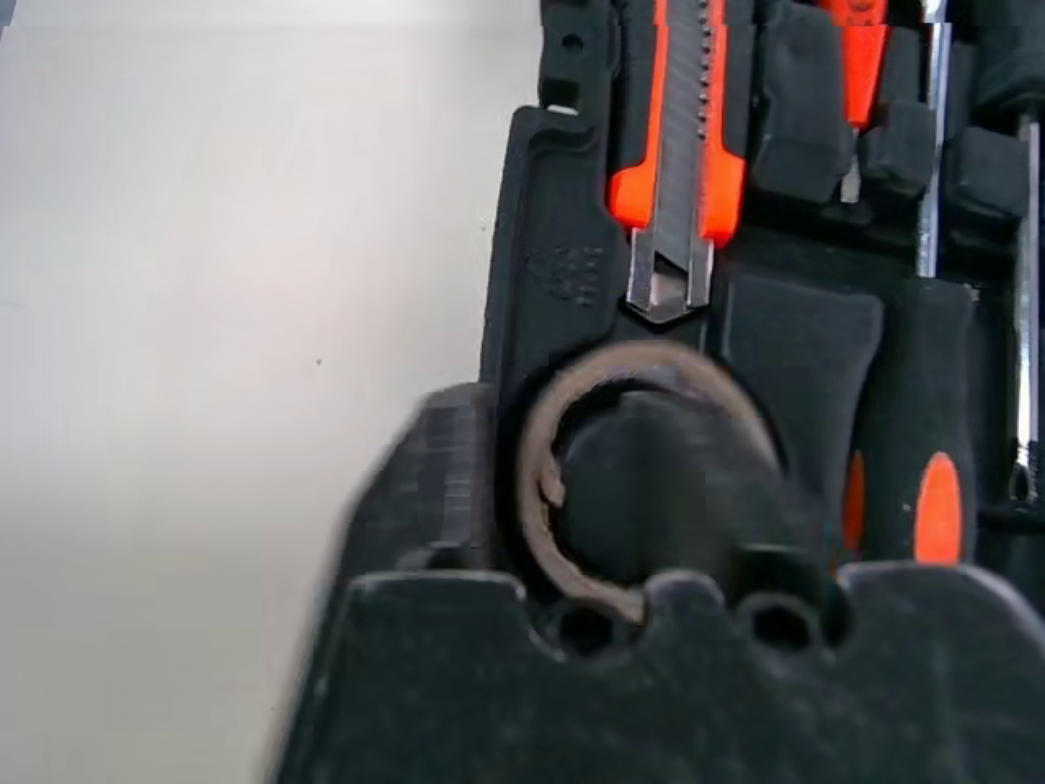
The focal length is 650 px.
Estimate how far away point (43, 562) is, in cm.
13.7
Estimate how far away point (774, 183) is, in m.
0.149
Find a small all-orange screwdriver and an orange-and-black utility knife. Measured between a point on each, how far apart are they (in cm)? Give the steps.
Small all-orange screwdriver: pixel (872, 28), depth ≈ 15.8 cm
Orange-and-black utility knife: pixel (673, 139), depth ≈ 14.6 cm
Offset in the image plane ≈ 6.2 cm
Depth offset = 15.8 − 14.6 = 1.2 cm
Total distance = √(offset in the image plane² + depth offset²) = √(6.2² + 1.2²) = 6.3 cm
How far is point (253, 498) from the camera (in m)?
0.142
